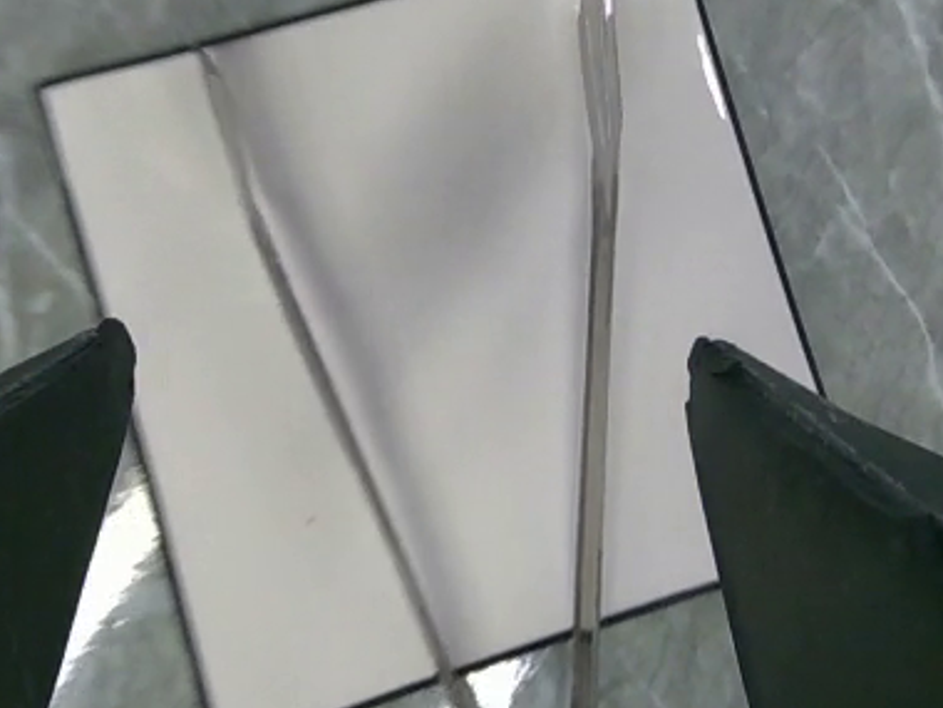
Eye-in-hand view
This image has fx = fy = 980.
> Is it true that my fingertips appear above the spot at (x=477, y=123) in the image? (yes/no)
no
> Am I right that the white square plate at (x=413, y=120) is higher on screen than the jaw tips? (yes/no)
yes
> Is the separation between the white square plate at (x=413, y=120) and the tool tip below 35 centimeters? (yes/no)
yes
